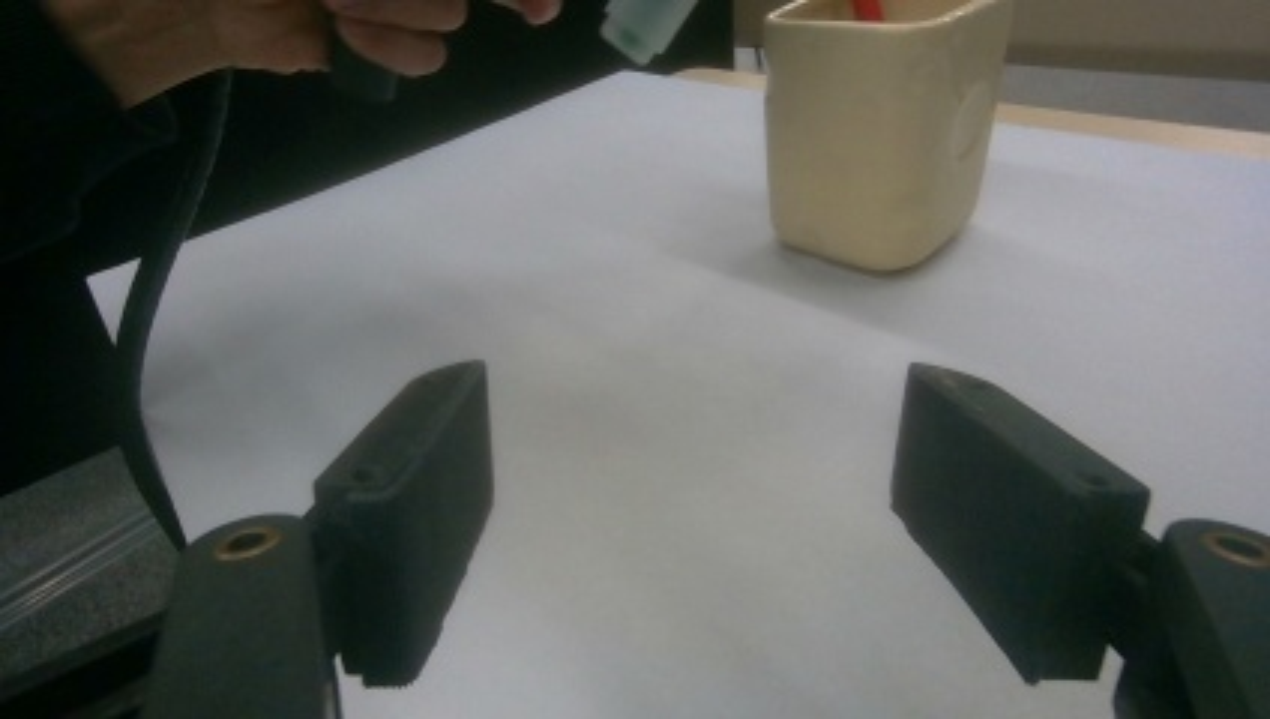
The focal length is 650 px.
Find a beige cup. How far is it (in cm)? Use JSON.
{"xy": [885, 88], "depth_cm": 25.3}
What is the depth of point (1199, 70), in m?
1.343
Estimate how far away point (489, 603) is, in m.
0.201
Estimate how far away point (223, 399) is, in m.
0.308
